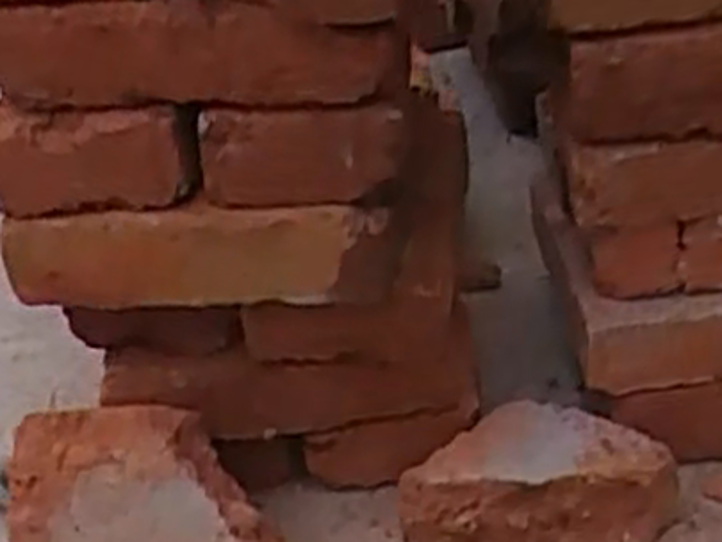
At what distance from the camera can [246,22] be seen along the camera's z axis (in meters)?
0.574

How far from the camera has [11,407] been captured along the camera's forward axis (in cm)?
84.7

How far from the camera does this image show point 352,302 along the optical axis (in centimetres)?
63.0

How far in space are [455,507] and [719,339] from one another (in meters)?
0.165

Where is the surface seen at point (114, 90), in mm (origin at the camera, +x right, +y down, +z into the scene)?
(-115, -85, 607)

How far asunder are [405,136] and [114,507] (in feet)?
0.772

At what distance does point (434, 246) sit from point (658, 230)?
0.115 metres

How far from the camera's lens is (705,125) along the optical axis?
609 mm

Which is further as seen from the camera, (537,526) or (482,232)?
(482,232)

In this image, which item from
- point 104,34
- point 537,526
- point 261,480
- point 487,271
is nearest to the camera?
point 104,34

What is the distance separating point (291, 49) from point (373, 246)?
105 mm

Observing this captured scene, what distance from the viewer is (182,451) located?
651 millimetres

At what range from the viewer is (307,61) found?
58.1cm

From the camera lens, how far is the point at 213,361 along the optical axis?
69.3cm

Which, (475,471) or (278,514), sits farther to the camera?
(278,514)

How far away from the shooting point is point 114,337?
71.5 centimetres

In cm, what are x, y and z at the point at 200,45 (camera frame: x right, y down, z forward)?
(-7.2, -10.1, 58.1)

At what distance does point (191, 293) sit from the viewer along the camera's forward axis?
0.644 m

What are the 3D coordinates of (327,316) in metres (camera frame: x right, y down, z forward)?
(-0.017, 0.023, 0.647)

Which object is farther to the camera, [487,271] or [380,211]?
[487,271]

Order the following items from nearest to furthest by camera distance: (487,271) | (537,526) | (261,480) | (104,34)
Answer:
(104,34)
(537,526)
(261,480)
(487,271)

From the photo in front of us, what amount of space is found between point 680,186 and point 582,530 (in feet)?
0.599

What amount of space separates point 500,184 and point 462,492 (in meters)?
0.354
